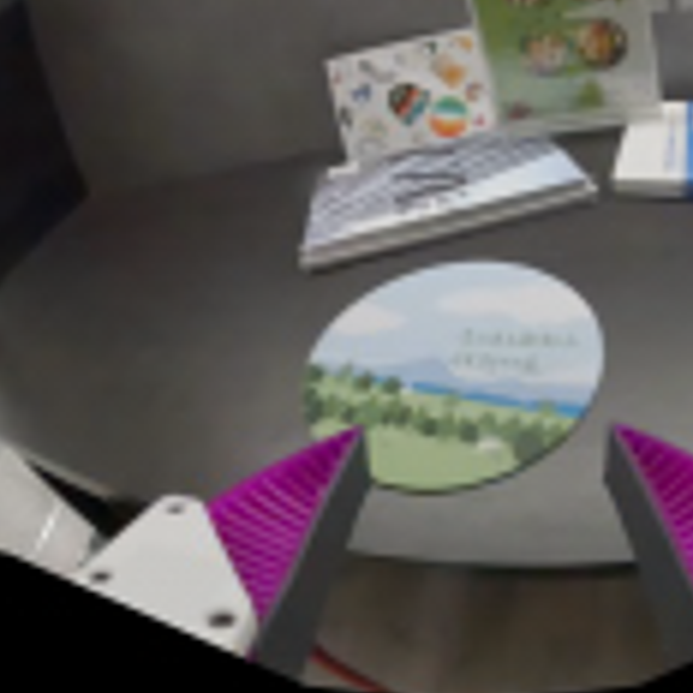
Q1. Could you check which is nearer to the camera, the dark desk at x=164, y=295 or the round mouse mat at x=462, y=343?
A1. The round mouse mat, it seems.

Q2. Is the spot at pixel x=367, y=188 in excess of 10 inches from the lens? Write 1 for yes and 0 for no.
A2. 1

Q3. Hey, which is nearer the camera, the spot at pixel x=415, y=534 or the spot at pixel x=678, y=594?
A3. The spot at pixel x=678, y=594 is in front.

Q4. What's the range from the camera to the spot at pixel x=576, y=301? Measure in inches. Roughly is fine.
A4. Depth: 14 inches.

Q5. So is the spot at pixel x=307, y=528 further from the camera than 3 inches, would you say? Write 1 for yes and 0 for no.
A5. 1

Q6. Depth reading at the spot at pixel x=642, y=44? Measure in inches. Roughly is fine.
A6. 18 inches from the camera.

